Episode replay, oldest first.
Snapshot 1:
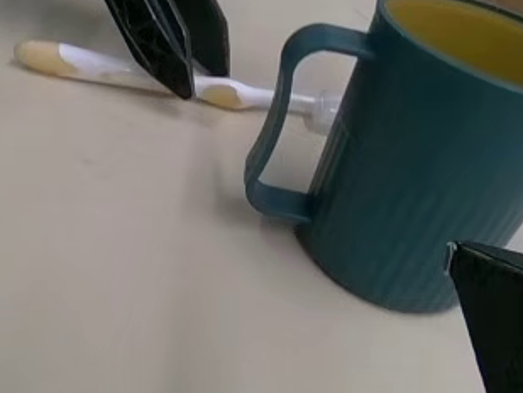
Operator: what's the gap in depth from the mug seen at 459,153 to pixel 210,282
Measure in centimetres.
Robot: around 3.5 cm
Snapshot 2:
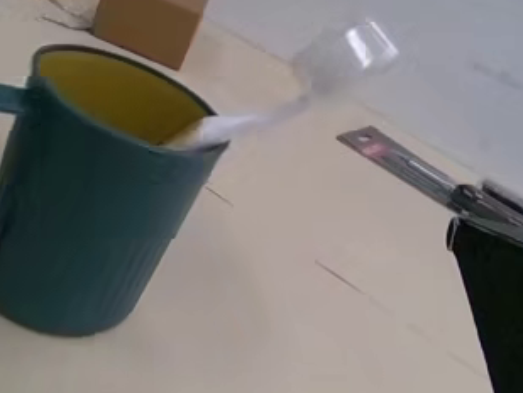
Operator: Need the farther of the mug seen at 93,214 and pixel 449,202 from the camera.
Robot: pixel 449,202
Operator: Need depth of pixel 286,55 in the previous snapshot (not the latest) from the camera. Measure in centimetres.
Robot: around 22.5 cm
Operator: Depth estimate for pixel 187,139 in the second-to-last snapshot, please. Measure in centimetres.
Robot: around 30.6 cm
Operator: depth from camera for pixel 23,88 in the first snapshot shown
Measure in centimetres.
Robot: around 30.6 cm
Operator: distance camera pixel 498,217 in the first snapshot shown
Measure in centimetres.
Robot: around 22.5 cm
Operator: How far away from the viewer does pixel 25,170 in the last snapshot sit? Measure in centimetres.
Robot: around 23.2 cm
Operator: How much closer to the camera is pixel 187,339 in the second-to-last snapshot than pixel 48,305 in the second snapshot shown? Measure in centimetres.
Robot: 3.3 cm
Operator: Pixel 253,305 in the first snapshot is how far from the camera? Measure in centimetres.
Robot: around 23.8 cm
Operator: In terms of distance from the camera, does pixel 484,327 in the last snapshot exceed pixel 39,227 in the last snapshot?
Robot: no
